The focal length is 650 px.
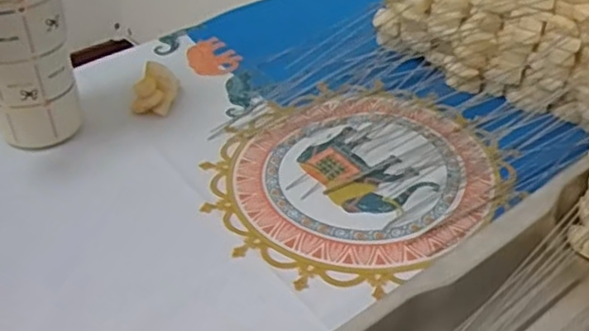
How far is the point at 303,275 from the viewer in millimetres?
504

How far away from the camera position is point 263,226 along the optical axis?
545 millimetres

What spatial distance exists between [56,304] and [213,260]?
0.403 feet

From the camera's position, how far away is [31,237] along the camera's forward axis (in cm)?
58.4

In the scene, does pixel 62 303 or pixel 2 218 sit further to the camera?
pixel 2 218

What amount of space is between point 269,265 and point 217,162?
13.9 cm

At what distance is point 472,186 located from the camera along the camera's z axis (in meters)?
0.569

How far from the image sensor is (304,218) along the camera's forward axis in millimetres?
552

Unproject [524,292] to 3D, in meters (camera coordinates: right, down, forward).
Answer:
(0.165, 0.091, 0.460)

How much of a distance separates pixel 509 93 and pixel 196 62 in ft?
1.144

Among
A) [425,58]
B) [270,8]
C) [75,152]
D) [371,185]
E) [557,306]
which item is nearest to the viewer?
[557,306]

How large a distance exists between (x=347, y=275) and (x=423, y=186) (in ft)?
0.408

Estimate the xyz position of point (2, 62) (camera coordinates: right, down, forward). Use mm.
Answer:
(-251, -88, 562)

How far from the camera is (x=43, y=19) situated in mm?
553

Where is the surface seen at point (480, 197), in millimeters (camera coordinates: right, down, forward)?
(161, 28, 559)

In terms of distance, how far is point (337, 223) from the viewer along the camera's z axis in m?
0.547

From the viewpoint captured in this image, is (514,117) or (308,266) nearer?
(308,266)

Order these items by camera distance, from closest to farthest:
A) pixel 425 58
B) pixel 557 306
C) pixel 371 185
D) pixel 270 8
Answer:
pixel 557 306 → pixel 371 185 → pixel 425 58 → pixel 270 8

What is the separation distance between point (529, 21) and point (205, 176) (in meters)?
0.346

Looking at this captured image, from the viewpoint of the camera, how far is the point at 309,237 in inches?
21.12

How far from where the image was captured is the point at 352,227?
0.543 metres

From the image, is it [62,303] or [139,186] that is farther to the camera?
[139,186]

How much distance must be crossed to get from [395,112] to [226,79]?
0.192m
